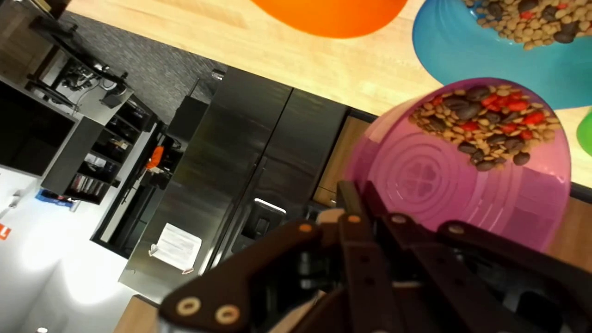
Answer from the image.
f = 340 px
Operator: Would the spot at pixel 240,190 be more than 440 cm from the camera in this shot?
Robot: nope
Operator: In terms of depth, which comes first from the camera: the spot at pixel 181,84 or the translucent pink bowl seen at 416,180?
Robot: the translucent pink bowl seen at 416,180
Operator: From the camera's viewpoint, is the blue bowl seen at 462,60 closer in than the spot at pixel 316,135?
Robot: yep
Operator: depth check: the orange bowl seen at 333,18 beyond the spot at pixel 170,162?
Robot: nope
